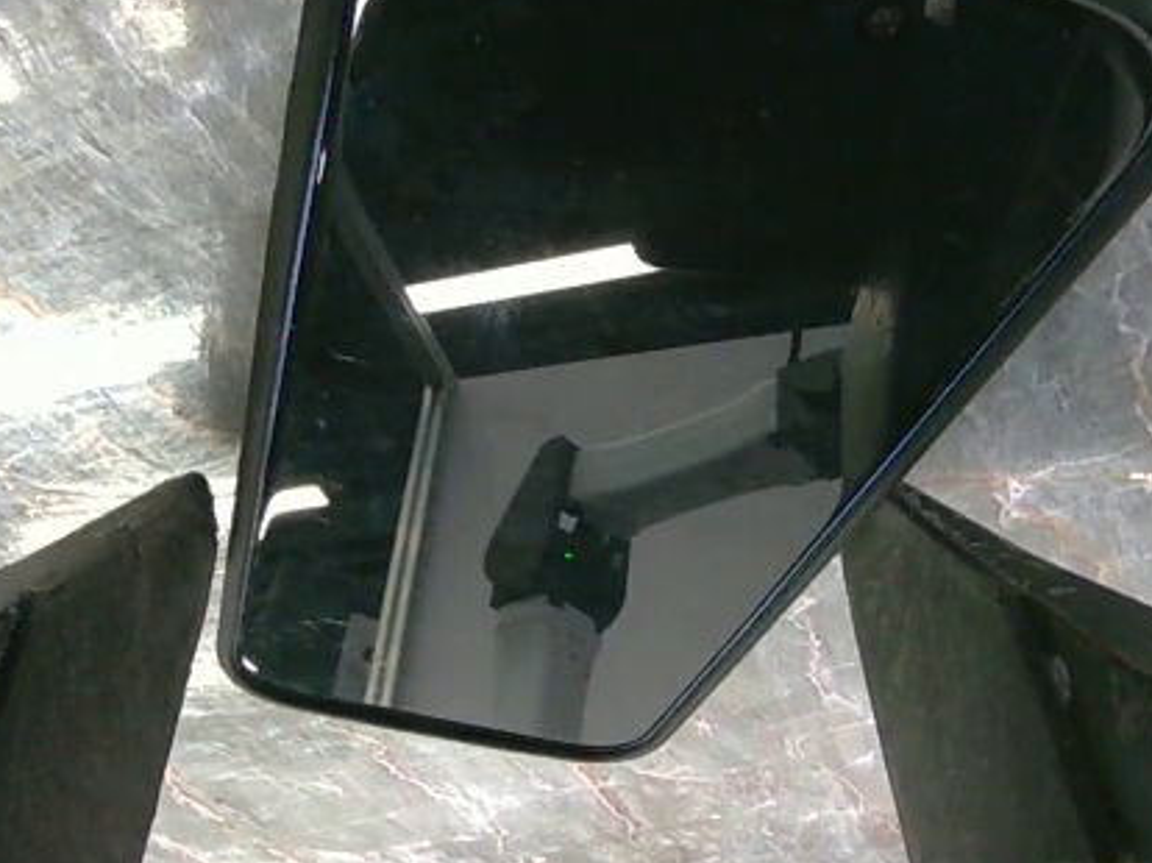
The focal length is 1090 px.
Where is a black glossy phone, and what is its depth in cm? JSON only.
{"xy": [716, 118], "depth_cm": 9.6}
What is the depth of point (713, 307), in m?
0.113
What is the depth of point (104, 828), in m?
0.112
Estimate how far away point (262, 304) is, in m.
0.121
